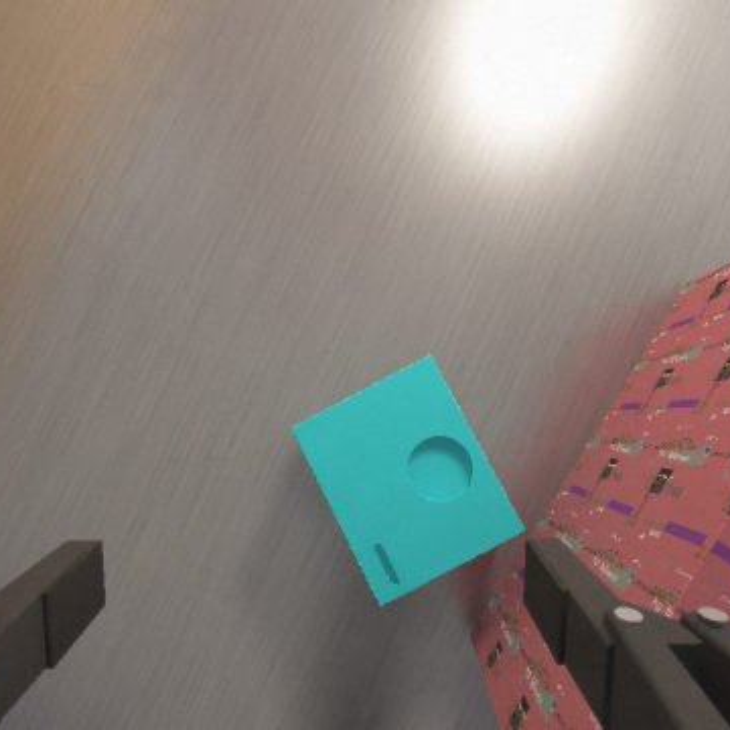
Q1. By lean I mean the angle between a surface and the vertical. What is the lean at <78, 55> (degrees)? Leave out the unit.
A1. 90

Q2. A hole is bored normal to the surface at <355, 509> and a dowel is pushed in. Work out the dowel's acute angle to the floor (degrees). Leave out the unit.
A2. 90

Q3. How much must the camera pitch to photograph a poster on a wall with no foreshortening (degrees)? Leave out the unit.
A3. 84

